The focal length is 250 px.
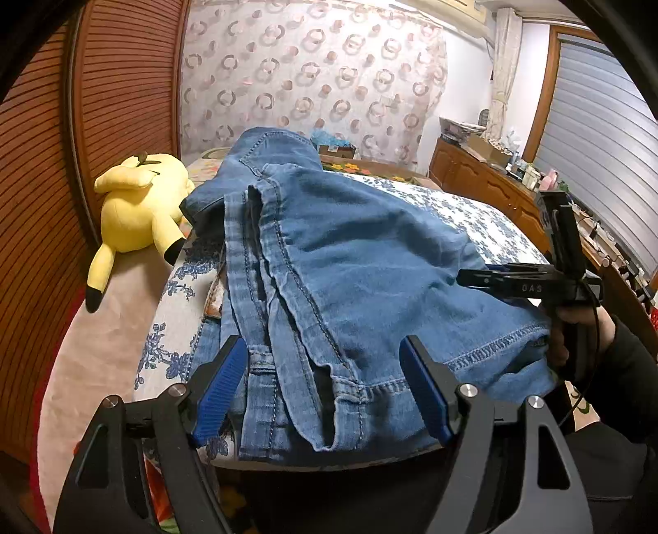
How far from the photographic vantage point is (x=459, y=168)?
5.608 feet

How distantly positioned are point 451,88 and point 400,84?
1.682 ft

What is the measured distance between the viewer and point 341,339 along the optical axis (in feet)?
0.428

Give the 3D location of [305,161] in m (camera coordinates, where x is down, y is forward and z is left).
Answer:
(-0.166, 0.341, 0.024)

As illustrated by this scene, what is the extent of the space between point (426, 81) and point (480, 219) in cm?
194.6

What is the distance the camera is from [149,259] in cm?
49.2

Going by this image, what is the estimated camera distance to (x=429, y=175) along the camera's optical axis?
2.137m

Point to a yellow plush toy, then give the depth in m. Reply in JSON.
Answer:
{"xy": [136, 206], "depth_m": 0.417}

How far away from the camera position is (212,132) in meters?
1.689

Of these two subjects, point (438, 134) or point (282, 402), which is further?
point (438, 134)

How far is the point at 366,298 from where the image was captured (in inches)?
5.87

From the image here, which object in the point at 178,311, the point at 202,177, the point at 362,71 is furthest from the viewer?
the point at 362,71

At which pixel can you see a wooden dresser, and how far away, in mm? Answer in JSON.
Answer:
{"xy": [494, 181], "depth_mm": 1366}

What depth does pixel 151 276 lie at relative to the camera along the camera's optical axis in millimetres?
466

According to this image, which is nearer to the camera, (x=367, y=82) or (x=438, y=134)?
(x=367, y=82)

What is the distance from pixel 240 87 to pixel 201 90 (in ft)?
1.069

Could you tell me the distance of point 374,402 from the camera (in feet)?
0.377

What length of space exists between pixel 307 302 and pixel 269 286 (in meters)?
0.026

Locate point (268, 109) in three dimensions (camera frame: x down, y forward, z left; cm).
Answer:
(-129.8, 164.5, 42.0)
